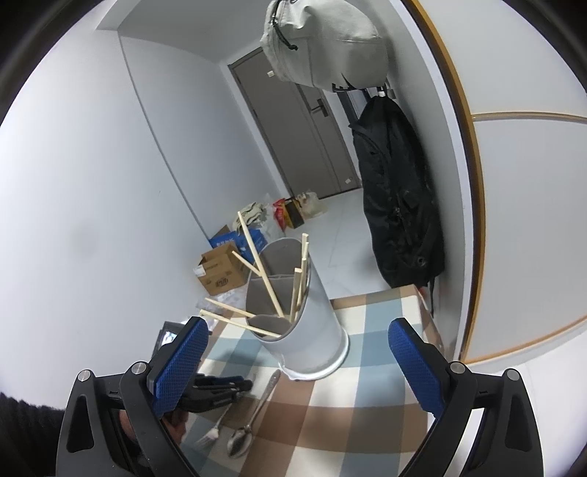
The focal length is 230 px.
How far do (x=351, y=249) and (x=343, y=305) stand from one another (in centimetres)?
102.9

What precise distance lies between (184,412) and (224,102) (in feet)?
8.472

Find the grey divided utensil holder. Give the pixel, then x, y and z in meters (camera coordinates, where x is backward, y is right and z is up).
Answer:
[308,322], at (-0.251, 0.010, -0.078)

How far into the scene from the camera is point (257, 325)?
0.941ft

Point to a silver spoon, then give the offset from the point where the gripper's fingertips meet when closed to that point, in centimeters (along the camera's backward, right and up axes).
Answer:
[253,414], offset (-14.0, -6.9, -20.0)

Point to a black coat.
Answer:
(396, 206)

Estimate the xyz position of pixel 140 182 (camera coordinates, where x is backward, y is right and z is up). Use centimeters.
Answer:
(-103.1, -93.1, 42.2)

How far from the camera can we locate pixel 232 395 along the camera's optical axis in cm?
24.3

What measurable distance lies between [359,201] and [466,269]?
184.1 cm

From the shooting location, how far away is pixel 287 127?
2267mm

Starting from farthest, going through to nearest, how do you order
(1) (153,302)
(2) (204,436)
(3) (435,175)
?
(1) (153,302) > (3) (435,175) > (2) (204,436)

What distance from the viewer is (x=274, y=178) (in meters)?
2.602

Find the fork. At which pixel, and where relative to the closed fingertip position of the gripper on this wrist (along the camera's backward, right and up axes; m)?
(211, 433), offset (-0.120, -0.139, -0.241)

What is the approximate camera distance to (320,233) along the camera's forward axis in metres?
1.800

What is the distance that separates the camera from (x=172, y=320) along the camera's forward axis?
109.2 cm

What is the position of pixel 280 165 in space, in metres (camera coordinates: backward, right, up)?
(-2.553, -0.225, 1.060)

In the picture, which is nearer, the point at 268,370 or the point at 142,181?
the point at 268,370

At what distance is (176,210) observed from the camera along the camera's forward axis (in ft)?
4.181

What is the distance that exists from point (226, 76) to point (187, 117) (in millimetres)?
1131

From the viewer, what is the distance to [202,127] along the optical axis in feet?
5.196
